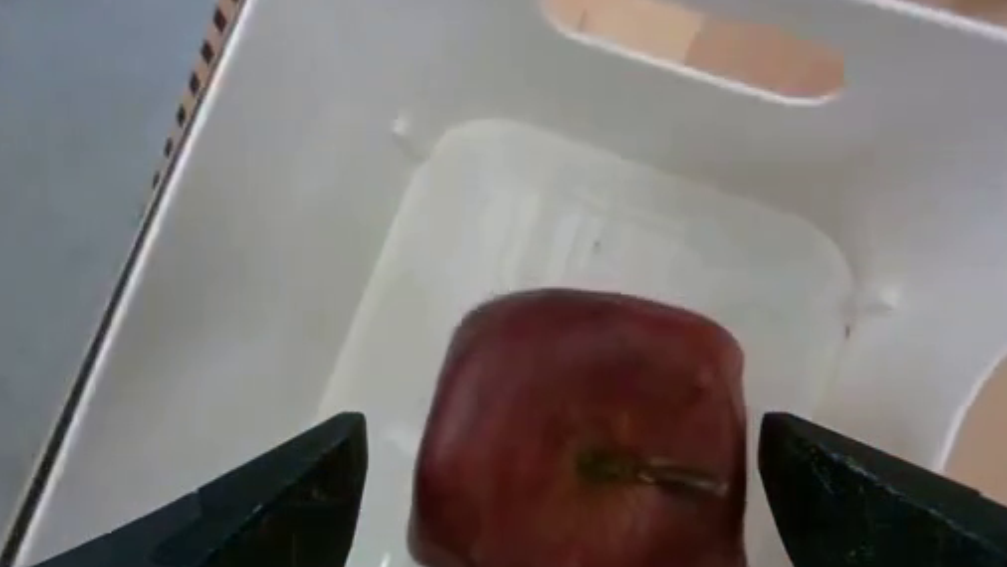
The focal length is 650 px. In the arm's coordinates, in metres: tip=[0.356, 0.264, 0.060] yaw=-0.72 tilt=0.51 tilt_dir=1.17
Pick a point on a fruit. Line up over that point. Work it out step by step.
Fruit: at (580, 470)
Going straight down, the gripper lands at: (559, 437)
Error right in the picture ≈ 0.004 m
Error up in the picture ≈ -0.005 m
Picture right, in the arm's axes = (cos(yaw), sin(yaw)) = (cos(-0.72), sin(-0.72)) = (0.752, -0.659)
Picture up, in the arm's axes = (-sin(yaw), cos(yaw)) = (0.659, 0.752)
Move = error right × picture right + error up × picture up = 0.004 × (0.752, -0.659) + (-0.005) × (0.659, 0.752) = (0.000, -0.006) m
Goal = tip + move = (0.356, 0.264) + (0.000, -0.006) = (0.356, 0.258) m
Distance to move = √(0.000² + (-0.006)²) = 0.006 m
Already lined up (within 0.02 m)? 0.006 < 0.02, so yes
